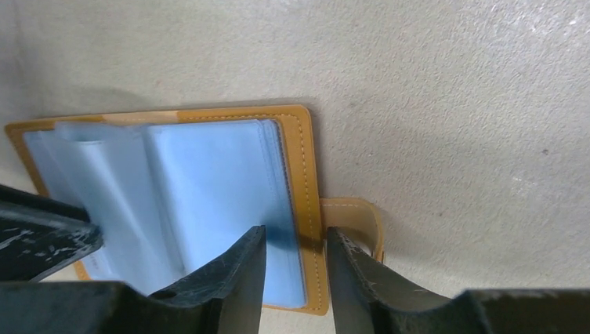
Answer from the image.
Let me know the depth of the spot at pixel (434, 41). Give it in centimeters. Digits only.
11
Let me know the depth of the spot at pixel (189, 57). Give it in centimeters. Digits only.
14
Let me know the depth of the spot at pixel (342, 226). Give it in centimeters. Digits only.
15
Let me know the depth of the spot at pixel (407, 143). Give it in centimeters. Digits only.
13
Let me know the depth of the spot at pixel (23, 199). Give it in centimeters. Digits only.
15
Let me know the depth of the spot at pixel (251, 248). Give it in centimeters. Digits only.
11
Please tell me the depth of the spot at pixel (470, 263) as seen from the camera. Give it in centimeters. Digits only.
14
